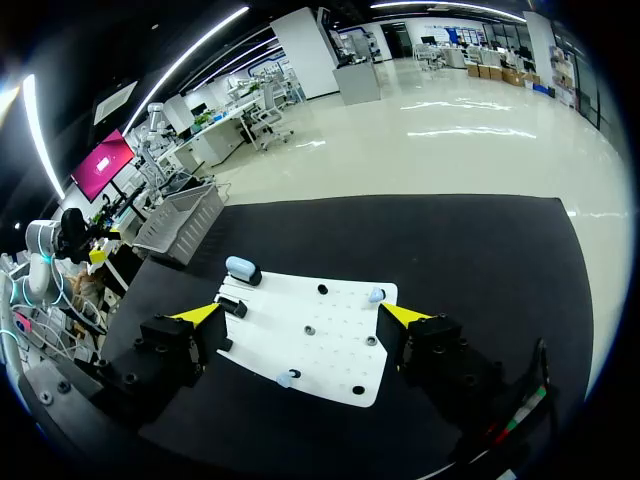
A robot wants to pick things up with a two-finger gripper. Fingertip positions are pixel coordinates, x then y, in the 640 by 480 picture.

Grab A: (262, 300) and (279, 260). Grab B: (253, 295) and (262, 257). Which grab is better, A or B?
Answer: B

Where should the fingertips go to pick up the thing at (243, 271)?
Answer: [[233, 291], [252, 255]]

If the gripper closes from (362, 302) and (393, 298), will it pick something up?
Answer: Yes

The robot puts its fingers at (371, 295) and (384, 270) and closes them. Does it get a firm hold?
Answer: No

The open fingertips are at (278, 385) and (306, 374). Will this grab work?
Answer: Yes

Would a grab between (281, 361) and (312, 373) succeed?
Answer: No

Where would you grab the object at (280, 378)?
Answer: [[287, 395], [293, 361]]

